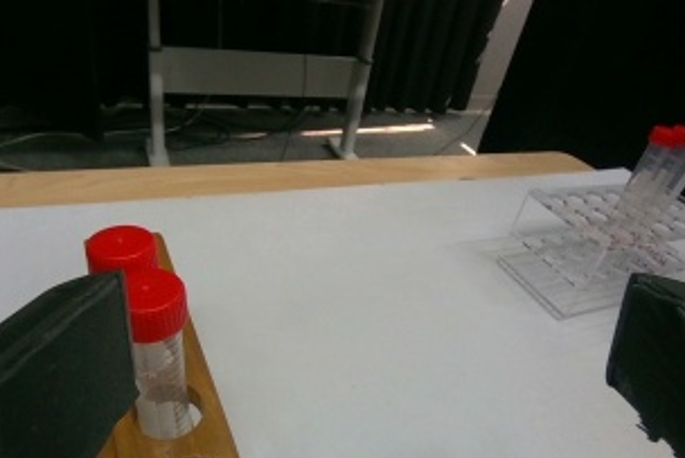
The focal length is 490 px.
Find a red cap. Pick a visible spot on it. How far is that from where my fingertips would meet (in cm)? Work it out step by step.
Where the fingertips would meet: at (366, 304), depth ≈ 11.4 cm
Red cap: at (154, 285), depth ≈ 13.8 cm
Ahead = object depth − fingertip depth = 13.8 − 11.4 = 2.4 cm
Right of the fingertips ≈ -5.7 cm
Down from the fingertips ≈ -0.4 cm
Distance = √(ahead² + right² + down²) = √(2.4² + (-5.7)² + (-0.4)²) = 6.2 cm
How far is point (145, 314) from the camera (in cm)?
13.0
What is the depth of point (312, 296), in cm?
35.0
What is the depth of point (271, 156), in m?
1.940
